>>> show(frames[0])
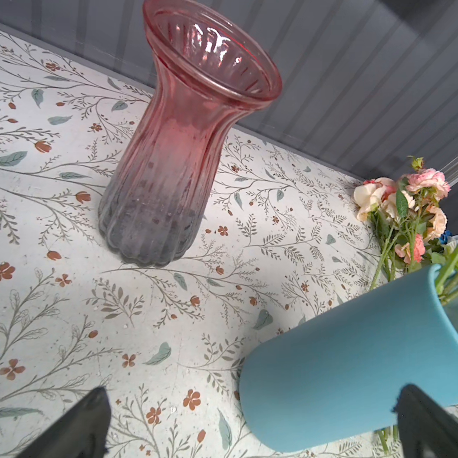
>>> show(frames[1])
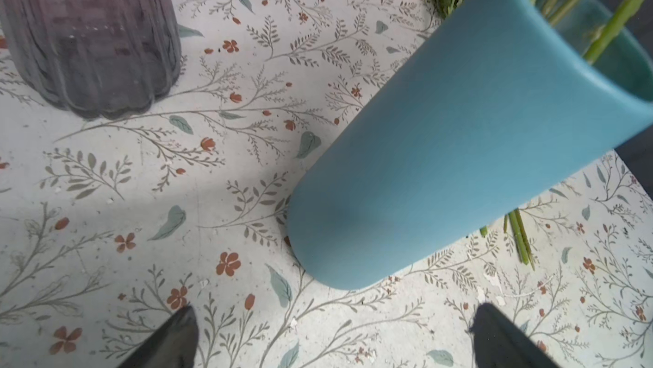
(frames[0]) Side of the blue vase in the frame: right.
